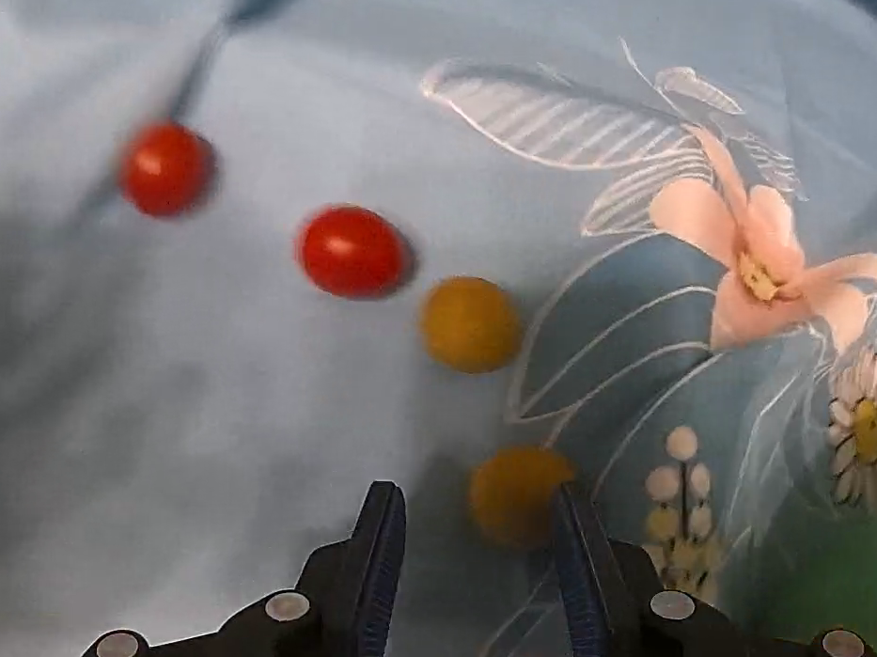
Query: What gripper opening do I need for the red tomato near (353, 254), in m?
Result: 0.029 m
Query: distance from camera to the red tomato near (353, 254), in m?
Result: 0.148 m
